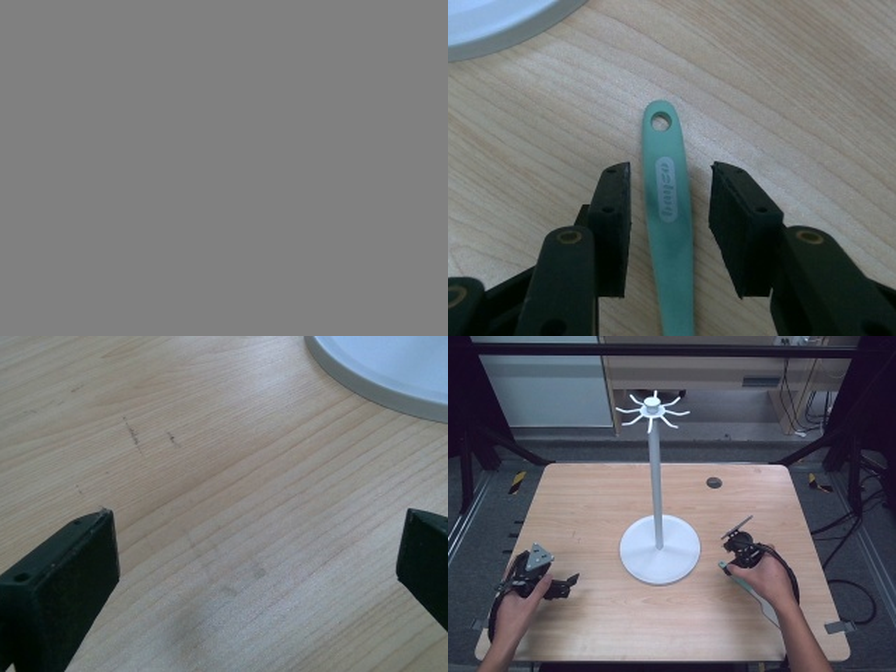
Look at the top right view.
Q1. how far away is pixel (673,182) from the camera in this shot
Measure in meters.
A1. Close to 0.118m.

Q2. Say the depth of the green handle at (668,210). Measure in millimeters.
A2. Roughly 117mm.

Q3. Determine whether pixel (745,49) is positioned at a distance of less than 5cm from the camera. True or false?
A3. False.

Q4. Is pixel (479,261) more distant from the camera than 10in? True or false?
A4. False.

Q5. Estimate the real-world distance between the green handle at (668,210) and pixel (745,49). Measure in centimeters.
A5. Close to 7.3cm.

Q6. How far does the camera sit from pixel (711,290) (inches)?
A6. About 4.9in from the camera.

